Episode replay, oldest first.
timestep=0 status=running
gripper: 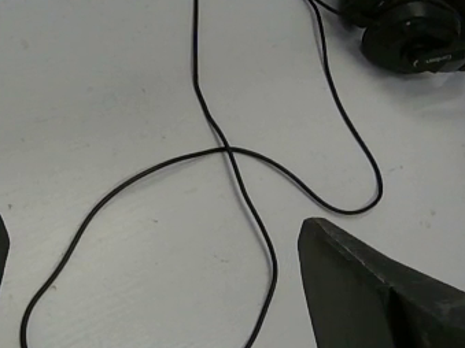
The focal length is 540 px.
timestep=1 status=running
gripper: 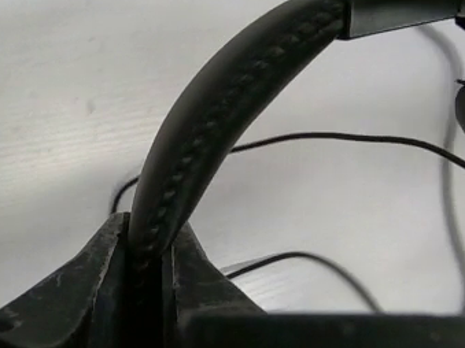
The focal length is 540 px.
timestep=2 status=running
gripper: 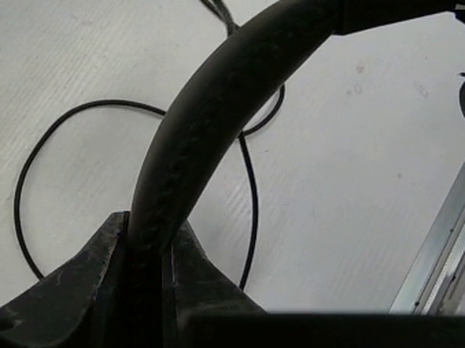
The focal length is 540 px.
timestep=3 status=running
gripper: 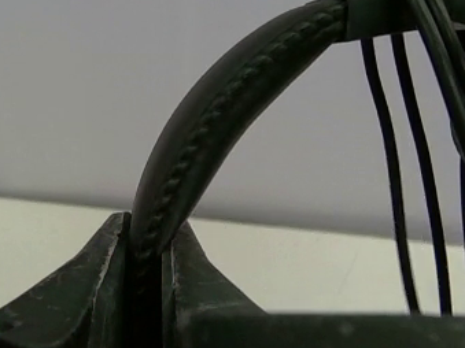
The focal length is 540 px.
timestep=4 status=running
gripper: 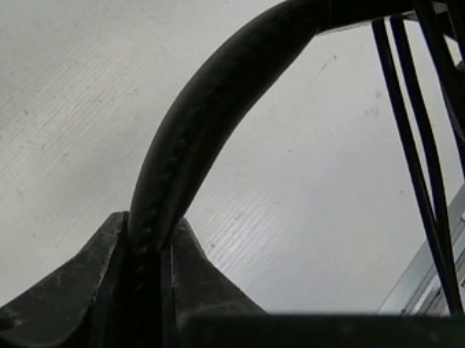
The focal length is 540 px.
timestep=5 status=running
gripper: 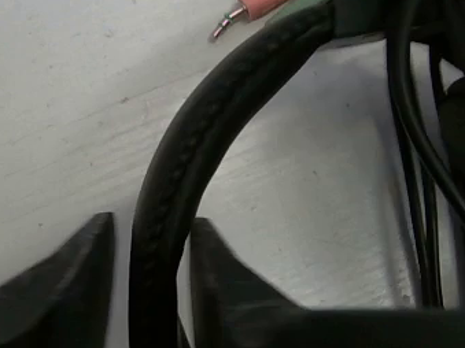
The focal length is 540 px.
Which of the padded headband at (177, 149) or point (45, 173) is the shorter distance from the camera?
padded headband at (177, 149)
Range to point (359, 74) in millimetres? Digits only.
192
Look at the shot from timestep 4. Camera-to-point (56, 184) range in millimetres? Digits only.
351
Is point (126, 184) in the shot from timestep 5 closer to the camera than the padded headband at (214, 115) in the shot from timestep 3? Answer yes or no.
No
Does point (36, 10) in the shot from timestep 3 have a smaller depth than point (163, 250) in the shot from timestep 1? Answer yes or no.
No
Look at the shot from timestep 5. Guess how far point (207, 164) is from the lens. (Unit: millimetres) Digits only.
135
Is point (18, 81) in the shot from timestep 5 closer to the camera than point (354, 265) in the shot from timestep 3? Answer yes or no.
Yes
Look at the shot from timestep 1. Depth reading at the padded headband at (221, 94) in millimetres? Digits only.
109
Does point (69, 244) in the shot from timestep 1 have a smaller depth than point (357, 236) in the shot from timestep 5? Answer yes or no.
No
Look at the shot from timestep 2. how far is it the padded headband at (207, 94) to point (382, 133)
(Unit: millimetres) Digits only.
311
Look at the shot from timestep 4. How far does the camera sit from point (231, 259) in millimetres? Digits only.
391
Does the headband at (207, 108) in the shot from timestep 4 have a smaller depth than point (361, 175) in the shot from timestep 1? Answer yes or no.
Yes
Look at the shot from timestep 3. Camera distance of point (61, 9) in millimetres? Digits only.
442
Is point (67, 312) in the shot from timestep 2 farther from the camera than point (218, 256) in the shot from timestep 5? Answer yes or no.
No
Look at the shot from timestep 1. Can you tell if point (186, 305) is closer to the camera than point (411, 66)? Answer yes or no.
Yes
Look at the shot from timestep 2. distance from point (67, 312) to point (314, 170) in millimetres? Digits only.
312
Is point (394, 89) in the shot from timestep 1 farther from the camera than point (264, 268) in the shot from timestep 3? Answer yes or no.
No
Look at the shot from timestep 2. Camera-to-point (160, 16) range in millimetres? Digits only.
353
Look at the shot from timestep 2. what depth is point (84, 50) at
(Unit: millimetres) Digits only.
334
